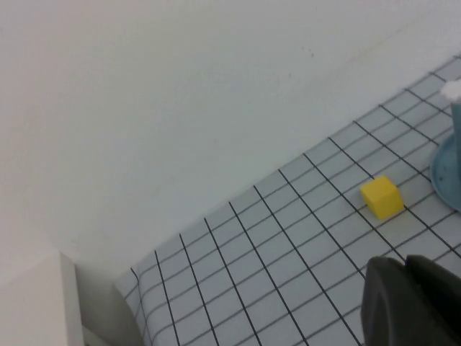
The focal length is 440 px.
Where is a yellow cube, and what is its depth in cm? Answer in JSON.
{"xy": [382, 194], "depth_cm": 56.2}
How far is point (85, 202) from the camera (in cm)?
65.0
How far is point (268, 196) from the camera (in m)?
0.713
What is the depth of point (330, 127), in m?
0.741
